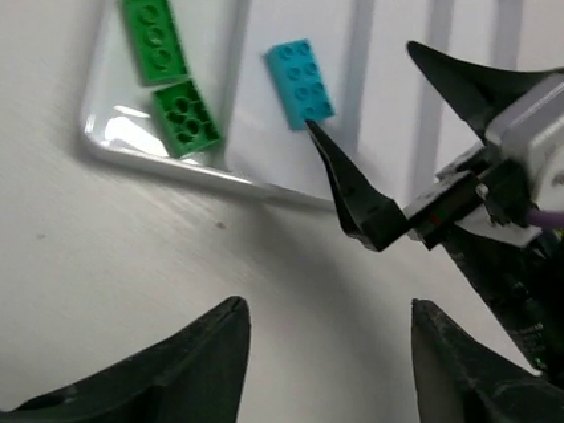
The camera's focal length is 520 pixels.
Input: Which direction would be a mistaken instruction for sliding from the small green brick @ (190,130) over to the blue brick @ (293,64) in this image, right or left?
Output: Left
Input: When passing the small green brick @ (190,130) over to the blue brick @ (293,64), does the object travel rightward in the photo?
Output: Yes
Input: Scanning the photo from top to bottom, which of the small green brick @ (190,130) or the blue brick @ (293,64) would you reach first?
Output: The blue brick
